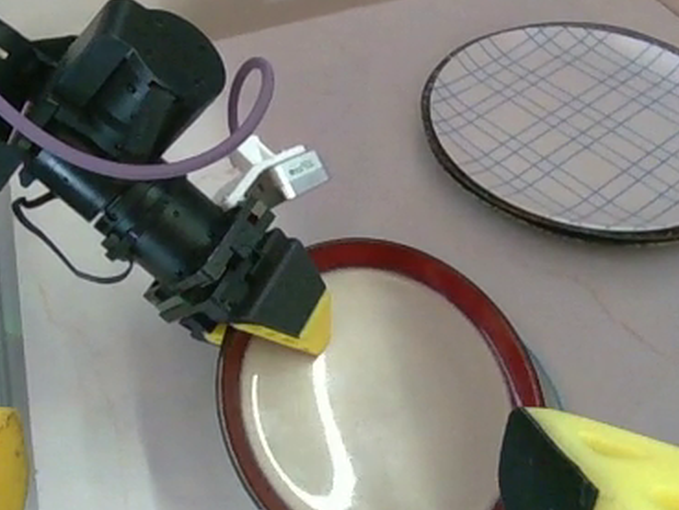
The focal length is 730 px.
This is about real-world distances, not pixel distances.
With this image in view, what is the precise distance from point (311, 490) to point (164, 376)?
0.459 feet

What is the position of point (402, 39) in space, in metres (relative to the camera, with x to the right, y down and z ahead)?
(0.065, -0.226, 0.752)

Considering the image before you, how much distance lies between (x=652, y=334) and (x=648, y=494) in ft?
1.640

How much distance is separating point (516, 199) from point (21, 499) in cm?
51.1

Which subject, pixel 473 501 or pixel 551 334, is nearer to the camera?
pixel 473 501

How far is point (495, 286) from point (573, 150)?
0.138 metres

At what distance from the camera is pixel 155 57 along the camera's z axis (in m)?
0.320

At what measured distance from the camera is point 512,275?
1.857 feet

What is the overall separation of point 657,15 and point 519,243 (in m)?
0.370

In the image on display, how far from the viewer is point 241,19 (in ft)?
2.679

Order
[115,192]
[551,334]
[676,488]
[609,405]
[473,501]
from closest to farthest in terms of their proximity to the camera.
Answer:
[676,488]
[115,192]
[473,501]
[609,405]
[551,334]

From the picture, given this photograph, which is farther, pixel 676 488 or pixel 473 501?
pixel 473 501

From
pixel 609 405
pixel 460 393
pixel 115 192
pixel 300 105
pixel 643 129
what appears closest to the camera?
pixel 115 192

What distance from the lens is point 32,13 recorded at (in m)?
0.708

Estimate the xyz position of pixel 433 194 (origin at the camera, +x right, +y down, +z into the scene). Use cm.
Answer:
(7.7, -5.2, 61.6)

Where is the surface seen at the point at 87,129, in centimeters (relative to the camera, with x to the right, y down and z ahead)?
(-12.0, -5.9, 33.0)

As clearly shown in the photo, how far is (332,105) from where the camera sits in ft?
2.247

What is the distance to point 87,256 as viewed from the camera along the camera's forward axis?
56.5 cm

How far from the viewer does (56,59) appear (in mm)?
372

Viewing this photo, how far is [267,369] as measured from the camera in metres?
0.450

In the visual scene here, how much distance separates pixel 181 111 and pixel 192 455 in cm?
23.8

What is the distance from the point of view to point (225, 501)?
453 mm

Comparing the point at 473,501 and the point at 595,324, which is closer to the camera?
the point at 473,501
